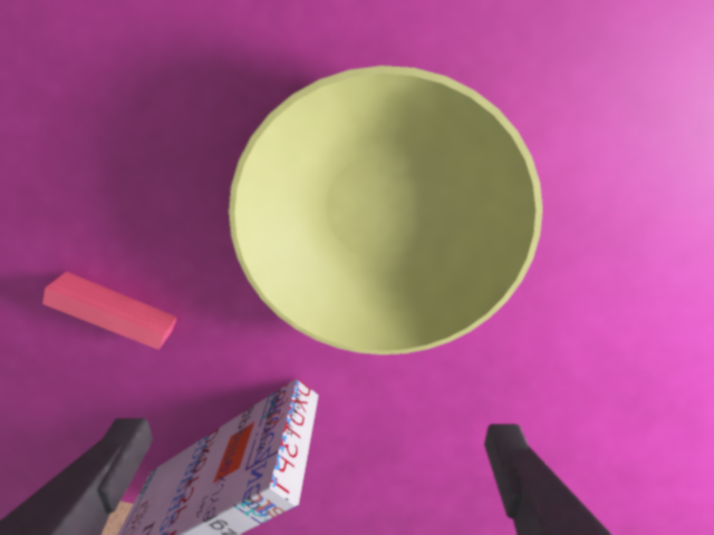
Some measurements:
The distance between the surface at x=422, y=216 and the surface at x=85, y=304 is 22.8 cm.
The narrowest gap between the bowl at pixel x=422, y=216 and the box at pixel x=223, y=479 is 7.4 cm.
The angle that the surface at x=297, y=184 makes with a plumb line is 55 deg.
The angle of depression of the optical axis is 61 deg.
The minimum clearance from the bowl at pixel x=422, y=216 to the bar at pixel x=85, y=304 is 9.2 cm.
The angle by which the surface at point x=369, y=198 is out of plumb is 90 deg.
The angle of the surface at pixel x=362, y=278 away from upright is 58 deg.
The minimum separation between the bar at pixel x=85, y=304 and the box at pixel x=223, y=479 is 9.1 cm.
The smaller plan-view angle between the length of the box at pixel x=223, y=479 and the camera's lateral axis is 41 deg.
